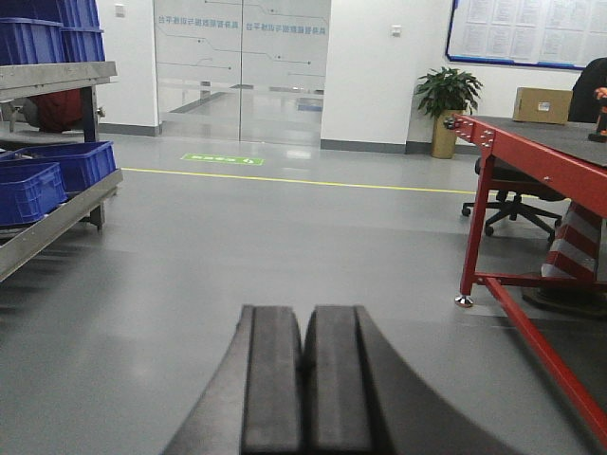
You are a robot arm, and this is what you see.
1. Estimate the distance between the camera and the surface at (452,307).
~204 cm
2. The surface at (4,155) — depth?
~228 cm
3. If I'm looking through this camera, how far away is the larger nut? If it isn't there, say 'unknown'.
unknown
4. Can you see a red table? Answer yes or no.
yes
